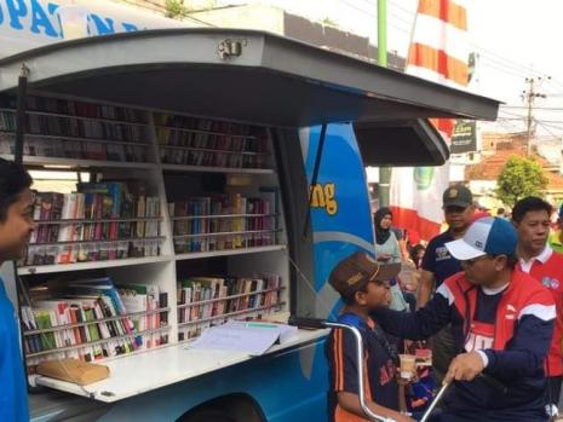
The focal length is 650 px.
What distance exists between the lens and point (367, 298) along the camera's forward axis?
9.63 ft

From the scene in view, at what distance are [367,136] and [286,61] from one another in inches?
106

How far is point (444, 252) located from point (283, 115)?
1875 millimetres

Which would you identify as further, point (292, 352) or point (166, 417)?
point (292, 352)

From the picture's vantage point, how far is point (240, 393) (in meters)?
3.31

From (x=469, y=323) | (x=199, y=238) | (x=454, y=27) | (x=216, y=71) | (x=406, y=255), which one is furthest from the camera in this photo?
(x=406, y=255)

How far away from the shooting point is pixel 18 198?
6.03 feet

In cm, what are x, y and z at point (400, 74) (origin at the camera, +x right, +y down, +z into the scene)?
(50, -58, 270)

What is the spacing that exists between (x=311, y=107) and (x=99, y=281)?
1301mm

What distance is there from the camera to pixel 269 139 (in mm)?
3922

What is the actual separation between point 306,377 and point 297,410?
0.65 ft

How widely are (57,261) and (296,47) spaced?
1386 millimetres

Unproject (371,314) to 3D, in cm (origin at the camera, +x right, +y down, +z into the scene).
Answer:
(43, 50, 310)

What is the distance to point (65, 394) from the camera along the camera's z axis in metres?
2.65

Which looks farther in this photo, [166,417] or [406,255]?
[406,255]

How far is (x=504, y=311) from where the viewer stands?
2636 millimetres

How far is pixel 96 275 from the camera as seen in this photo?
3.32m

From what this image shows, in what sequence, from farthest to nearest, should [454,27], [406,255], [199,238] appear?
[406,255] → [454,27] → [199,238]

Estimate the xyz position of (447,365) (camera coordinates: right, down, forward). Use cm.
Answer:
(117, 109, 449)

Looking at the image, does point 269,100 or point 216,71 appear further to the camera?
point 269,100

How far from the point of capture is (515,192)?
36653mm

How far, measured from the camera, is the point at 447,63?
7312 millimetres

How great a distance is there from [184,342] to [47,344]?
754 millimetres
